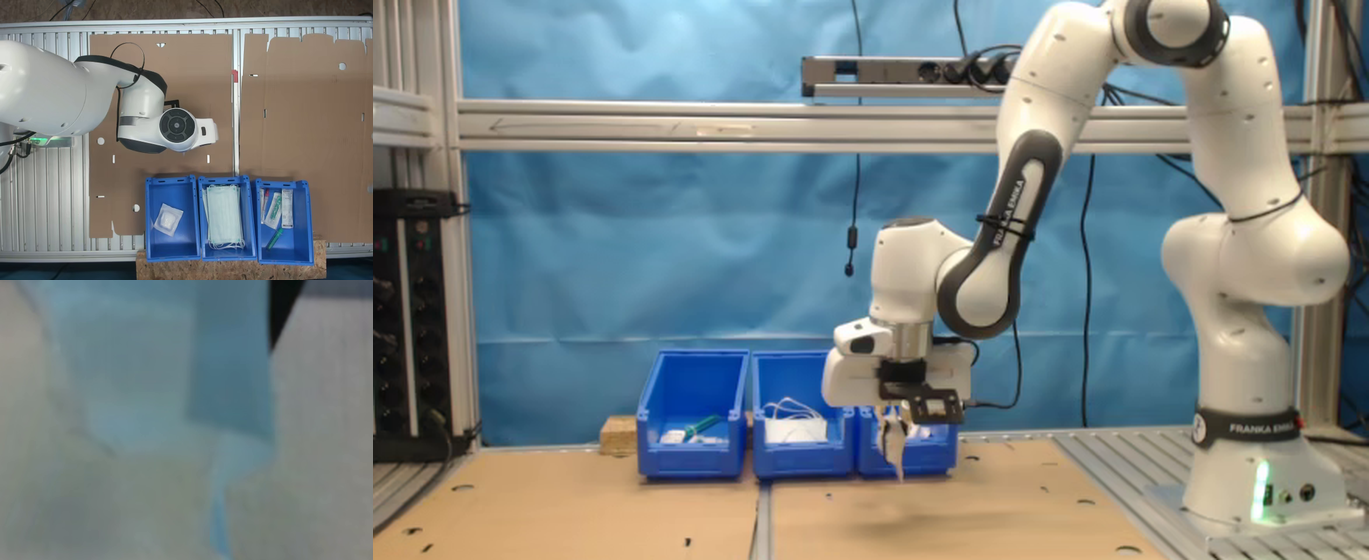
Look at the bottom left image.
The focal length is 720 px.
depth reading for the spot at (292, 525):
7.2 in
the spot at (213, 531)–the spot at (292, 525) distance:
0.8 in
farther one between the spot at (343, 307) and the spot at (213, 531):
the spot at (343, 307)
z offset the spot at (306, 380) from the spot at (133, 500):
1.1 in
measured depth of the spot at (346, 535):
7.2 in
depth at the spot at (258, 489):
7.5 in
